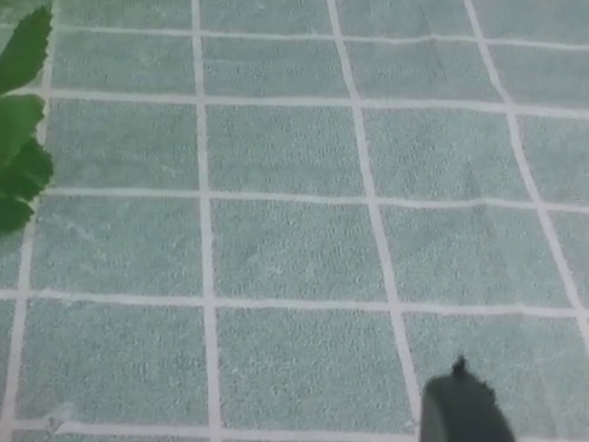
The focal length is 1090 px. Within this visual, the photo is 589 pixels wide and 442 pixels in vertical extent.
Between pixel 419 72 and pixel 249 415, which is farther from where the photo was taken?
pixel 419 72

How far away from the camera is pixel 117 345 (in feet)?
0.876

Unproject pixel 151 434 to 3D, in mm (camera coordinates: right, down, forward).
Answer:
(-33, 49, 250)

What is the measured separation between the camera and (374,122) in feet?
1.115

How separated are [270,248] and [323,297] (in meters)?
0.021

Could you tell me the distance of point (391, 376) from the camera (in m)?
0.271

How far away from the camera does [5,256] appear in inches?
11.17

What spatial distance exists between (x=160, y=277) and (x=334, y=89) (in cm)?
9.9

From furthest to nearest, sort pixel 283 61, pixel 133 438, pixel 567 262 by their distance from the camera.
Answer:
pixel 283 61, pixel 567 262, pixel 133 438

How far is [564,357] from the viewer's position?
11.09 inches

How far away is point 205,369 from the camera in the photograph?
26.6 centimetres

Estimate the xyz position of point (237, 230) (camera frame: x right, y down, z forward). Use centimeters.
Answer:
(-1.5, 0.3, 30.0)

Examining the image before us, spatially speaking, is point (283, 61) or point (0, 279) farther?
point (283, 61)

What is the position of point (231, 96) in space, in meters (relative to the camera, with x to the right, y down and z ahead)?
(-0.019, -0.039, 0.341)

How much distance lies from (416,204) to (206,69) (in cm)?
8.4

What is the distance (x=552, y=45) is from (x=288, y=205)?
4.85 inches

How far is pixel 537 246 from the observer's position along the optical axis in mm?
309

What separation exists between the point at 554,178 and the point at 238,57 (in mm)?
104

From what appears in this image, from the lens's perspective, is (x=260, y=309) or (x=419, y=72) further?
(x=419, y=72)

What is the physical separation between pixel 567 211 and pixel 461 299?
50mm

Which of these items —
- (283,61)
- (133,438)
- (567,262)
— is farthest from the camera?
(283,61)

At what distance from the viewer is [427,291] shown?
293 mm

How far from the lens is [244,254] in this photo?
294mm
